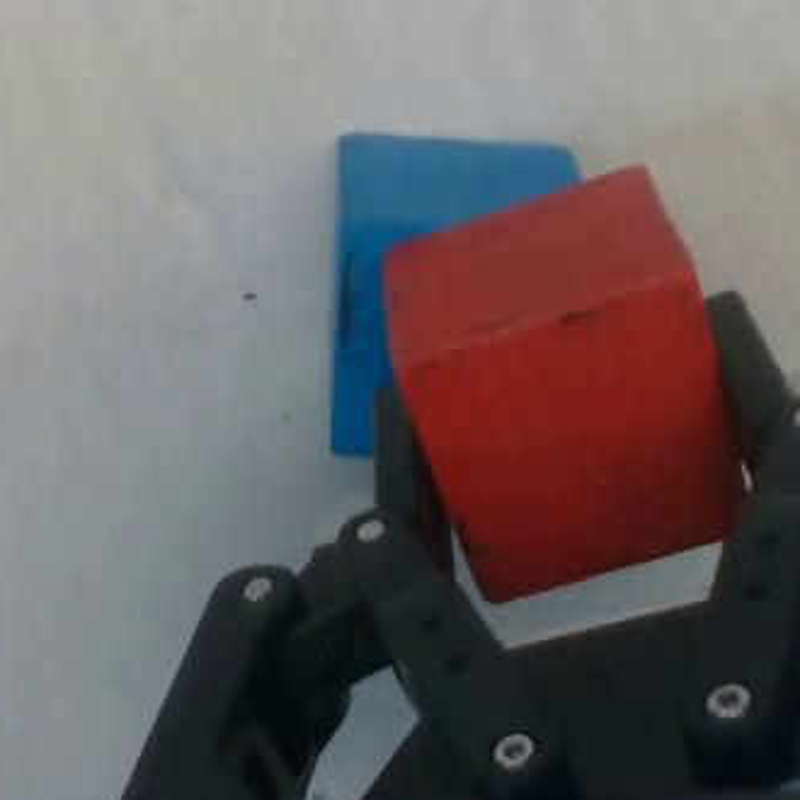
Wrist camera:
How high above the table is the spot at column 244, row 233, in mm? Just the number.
0
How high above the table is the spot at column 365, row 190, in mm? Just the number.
34
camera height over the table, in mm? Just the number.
306
